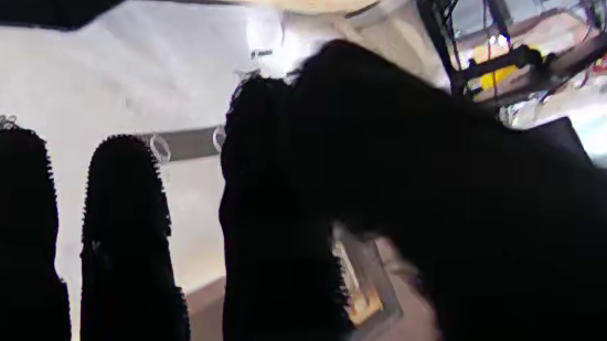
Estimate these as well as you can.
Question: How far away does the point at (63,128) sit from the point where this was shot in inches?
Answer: Roughly 19.9 inches from the viewpoint.

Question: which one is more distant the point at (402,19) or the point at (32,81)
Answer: The point at (402,19) sits farther back.

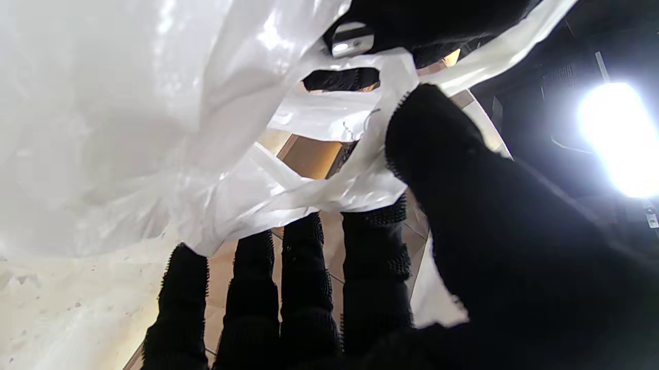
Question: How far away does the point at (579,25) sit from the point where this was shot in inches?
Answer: Roughly 99.8 inches from the viewpoint.

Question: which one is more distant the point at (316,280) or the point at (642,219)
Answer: The point at (642,219) sits farther back.

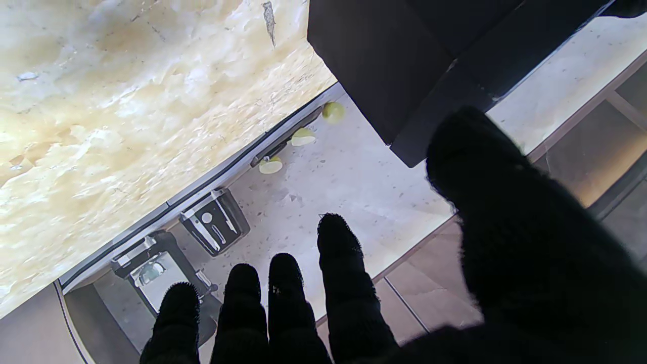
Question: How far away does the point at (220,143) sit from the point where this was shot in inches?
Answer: Roughly 16.2 inches from the viewpoint.

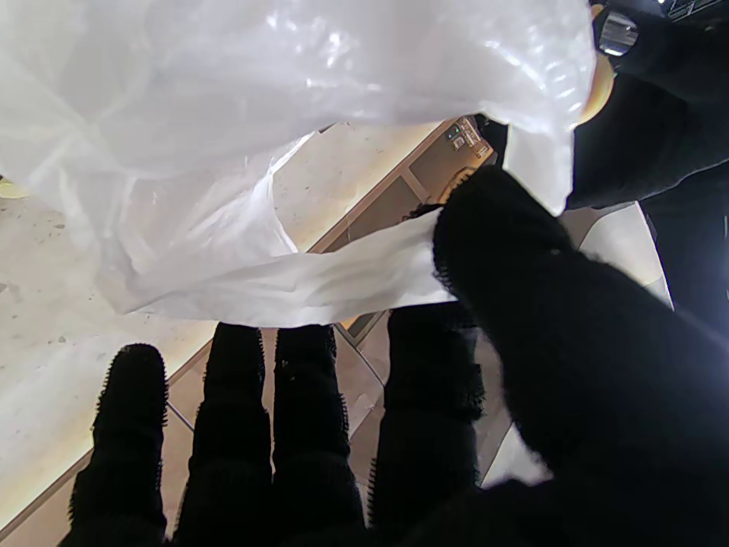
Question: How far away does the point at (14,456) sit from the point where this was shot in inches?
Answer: Roughly 15.6 inches from the viewpoint.

